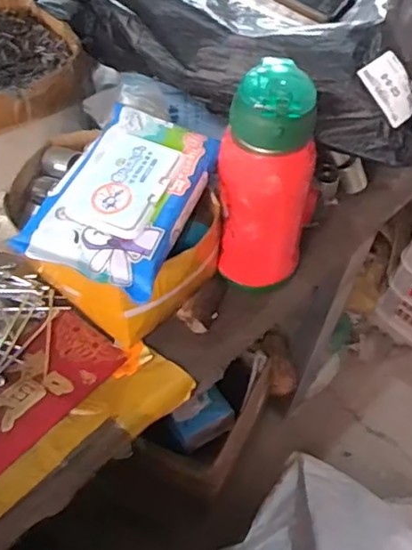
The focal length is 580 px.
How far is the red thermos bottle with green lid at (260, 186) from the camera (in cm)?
49.3
